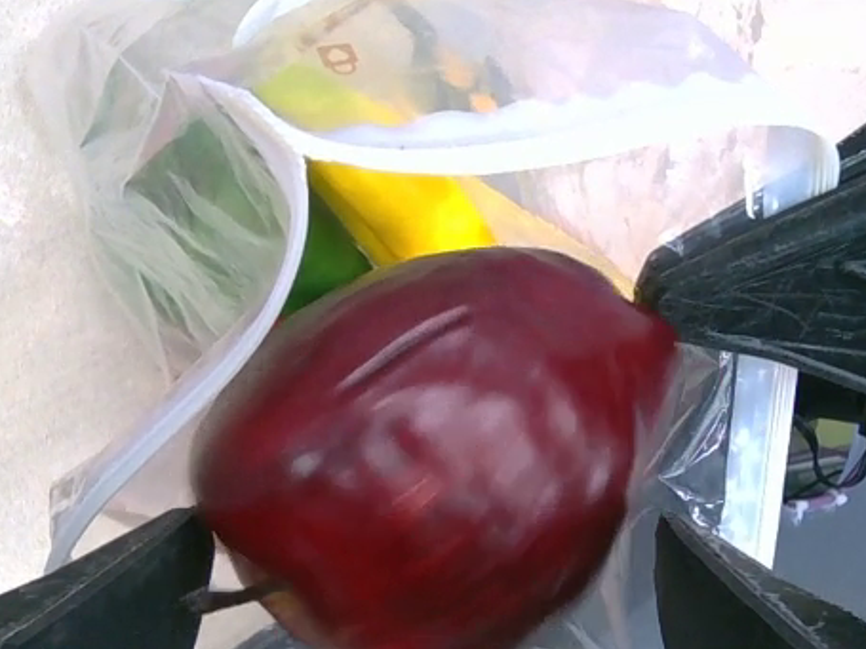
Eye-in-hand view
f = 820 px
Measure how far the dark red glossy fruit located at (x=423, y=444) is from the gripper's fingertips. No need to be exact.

about 0.03 m

